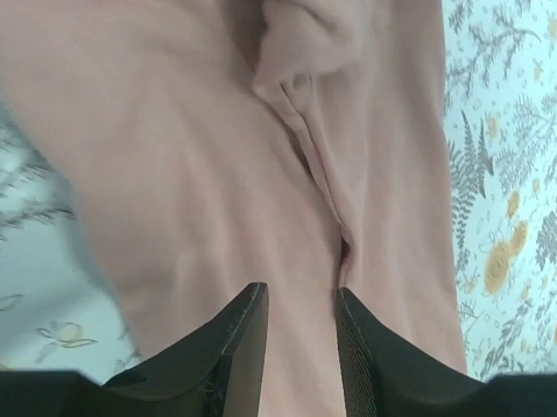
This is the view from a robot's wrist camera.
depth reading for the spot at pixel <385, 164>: 24.2 cm
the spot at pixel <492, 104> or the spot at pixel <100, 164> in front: the spot at pixel <100, 164>
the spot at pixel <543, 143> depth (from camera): 39.4 cm
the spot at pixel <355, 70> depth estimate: 20.5 cm
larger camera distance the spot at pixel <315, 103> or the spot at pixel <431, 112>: the spot at pixel <431, 112>
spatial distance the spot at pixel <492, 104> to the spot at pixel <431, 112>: 10.5 cm
